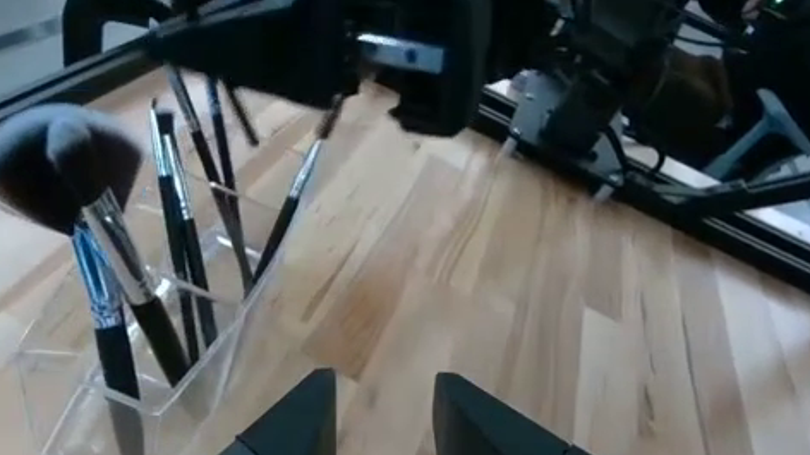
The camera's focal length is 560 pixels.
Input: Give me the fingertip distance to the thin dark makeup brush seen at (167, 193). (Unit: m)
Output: It measures 0.189 meters.
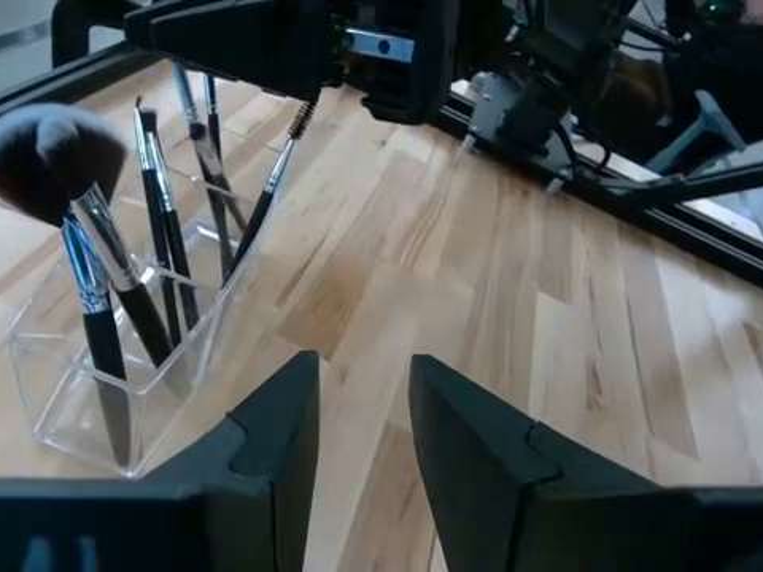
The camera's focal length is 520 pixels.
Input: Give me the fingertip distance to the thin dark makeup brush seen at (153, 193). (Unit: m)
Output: It measures 0.190 meters.
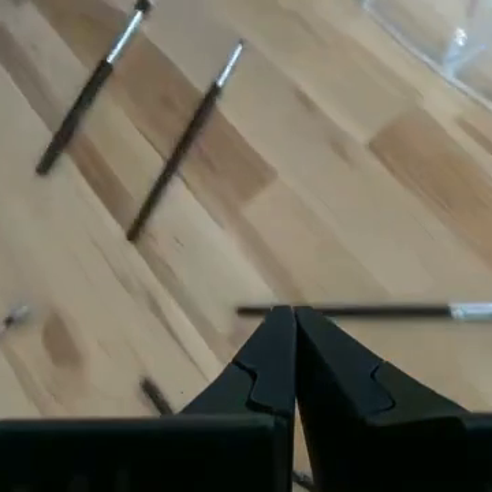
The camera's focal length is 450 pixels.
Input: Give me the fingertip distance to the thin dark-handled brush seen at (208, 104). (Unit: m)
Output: It measures 0.189 meters.
